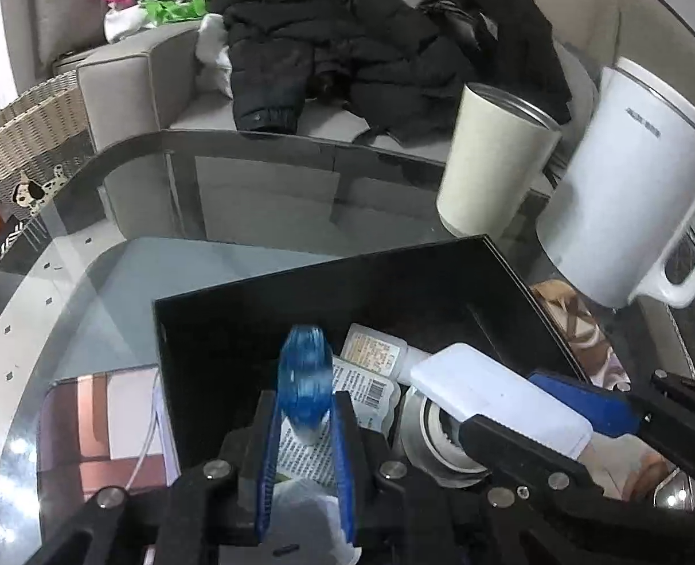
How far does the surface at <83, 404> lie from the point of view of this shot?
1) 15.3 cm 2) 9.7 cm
1
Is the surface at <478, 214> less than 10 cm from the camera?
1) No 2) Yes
1
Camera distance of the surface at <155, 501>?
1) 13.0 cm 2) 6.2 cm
2
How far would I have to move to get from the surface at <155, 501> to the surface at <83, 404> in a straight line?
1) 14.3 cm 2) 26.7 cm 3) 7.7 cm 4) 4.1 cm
1
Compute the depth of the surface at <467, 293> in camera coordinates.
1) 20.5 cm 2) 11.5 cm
1
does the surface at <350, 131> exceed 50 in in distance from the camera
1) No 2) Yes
1
